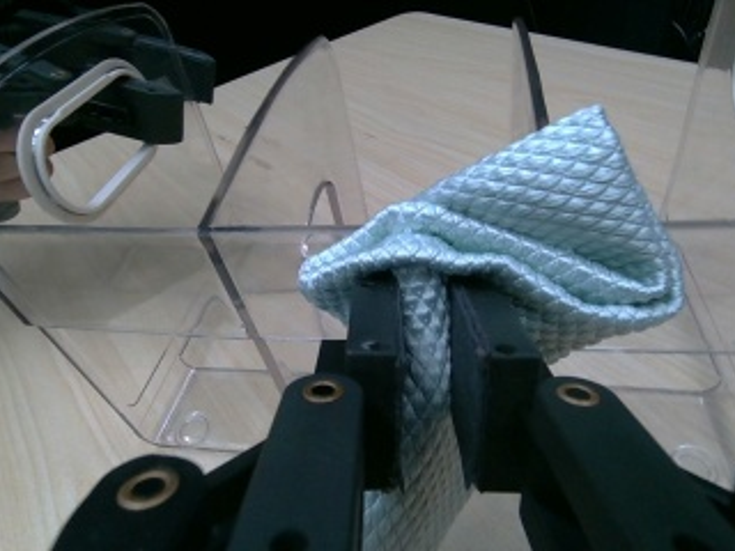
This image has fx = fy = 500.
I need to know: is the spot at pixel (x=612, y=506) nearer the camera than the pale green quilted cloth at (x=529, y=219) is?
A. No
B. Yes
B. Yes
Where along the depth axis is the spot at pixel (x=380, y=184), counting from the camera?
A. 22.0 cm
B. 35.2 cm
B. 35.2 cm
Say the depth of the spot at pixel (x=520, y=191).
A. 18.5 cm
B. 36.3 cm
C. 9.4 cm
C. 9.4 cm
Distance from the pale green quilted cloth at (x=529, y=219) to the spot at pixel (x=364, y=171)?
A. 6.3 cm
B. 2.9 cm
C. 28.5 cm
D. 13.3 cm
C. 28.5 cm
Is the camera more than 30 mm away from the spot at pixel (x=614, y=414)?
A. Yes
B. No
A. Yes
